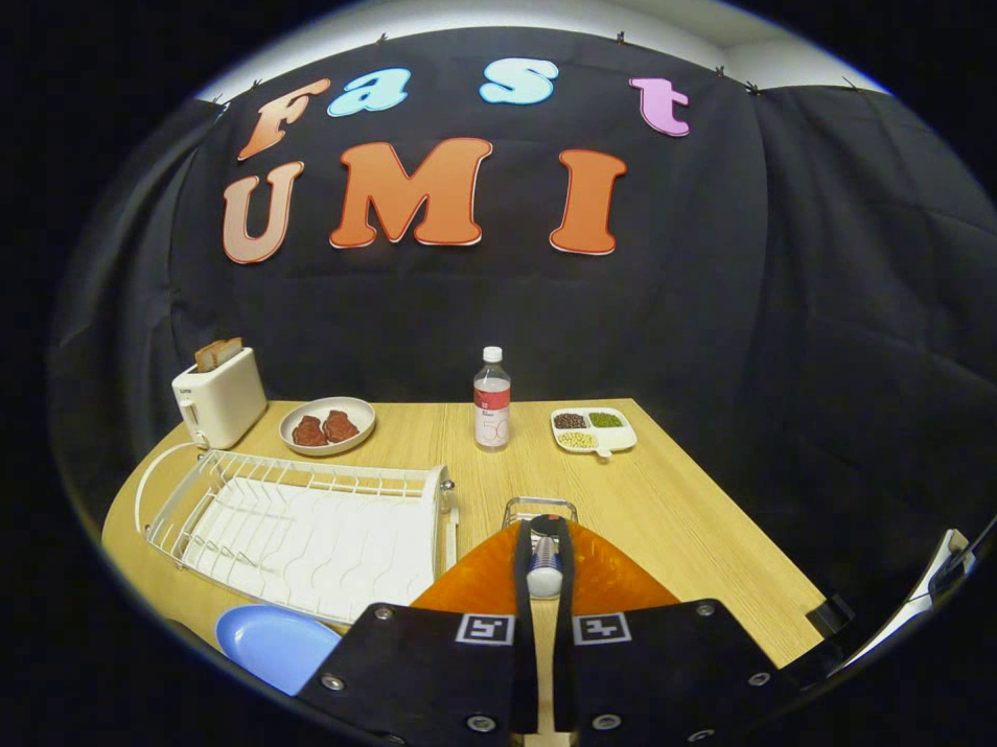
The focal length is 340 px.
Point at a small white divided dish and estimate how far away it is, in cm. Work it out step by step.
Pixel: (594, 430)
Edge pixels: (553, 432), (634, 432)
Size in pixels = 634 - 553 = 81 px
True size: about 15.4 cm
Distance = focal length * true size / size in pixels = 340 * 15.4 / 81 = 64.6 cm
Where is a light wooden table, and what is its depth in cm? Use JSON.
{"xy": [677, 516], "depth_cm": 41.5}
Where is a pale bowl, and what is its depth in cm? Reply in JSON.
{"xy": [327, 425], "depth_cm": 53.6}
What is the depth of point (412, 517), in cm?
37.2
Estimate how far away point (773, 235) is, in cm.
65.2
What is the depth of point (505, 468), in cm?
51.9
